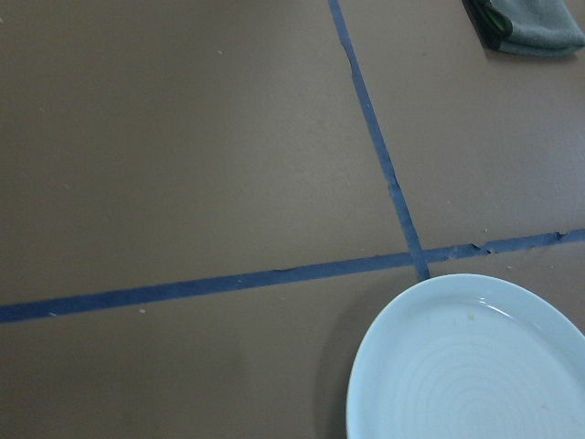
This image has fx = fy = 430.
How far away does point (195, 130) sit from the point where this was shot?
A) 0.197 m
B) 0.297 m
B
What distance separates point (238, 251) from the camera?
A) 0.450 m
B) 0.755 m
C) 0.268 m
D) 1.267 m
C
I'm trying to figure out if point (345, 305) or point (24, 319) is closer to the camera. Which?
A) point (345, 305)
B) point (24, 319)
B
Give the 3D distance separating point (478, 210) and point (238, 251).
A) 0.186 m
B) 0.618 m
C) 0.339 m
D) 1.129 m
A
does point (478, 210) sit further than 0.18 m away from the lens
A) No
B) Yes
B
